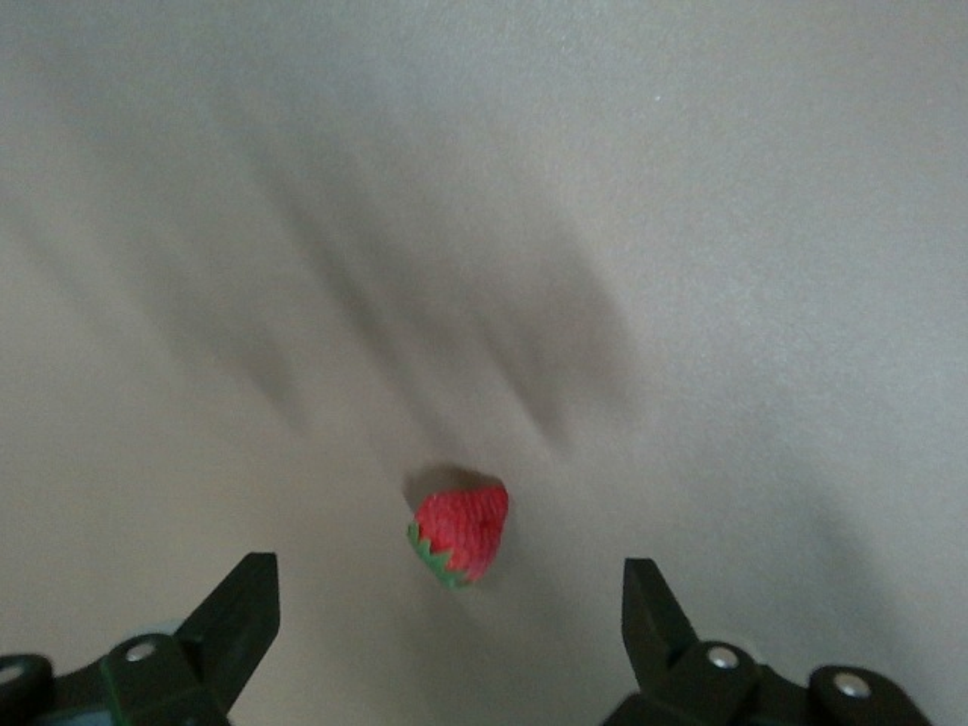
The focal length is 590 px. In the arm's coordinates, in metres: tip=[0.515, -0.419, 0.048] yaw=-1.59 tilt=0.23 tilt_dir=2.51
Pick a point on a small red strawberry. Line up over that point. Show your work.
Small red strawberry: at (459, 522)
Where the gripper would land: (469, 534)
Gap right in the image ≈ -0.004 m
Gap up in the image ≈ 0.004 m
Image right, in the arm's axes = (cos(yaw), sin(yaw)) = (cos(-1.59), sin(-1.59)) = (-0.019, -1.000)
Image up, in the arm's axes = (-sin(yaw), cos(yaw)) = (1.000, -0.019)
Move = gap right × image right + gap up × image up = -0.004 × (-0.019, -1.000) + 0.004 × (1.000, -0.019) = (0.004, 0.004) m
New position = tip + move = (0.515, -0.419) + (0.004, 0.004) = (0.519, -0.415) m
Distance to move = √(0.004² + 0.004²) = 0.006 m
Lined up already (within 0.02 m)? 0.006 < 0.02, so yes
